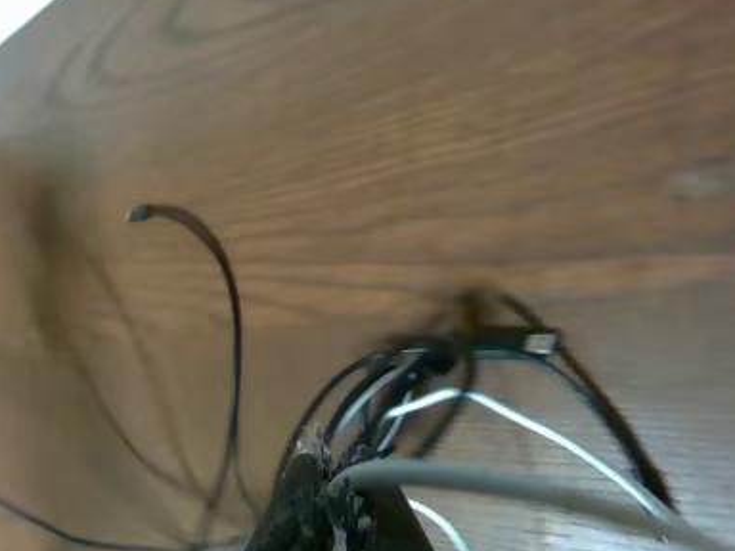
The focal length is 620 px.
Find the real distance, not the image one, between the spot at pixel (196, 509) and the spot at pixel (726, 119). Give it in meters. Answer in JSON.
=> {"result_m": 0.408}
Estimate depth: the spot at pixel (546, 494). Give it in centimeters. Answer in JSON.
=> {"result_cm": 29.7}
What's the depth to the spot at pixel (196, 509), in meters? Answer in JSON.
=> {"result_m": 0.450}
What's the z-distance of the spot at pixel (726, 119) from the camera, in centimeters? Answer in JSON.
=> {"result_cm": 26.0}
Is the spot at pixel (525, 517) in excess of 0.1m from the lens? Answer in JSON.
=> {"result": true}
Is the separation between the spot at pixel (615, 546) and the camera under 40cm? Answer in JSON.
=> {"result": true}
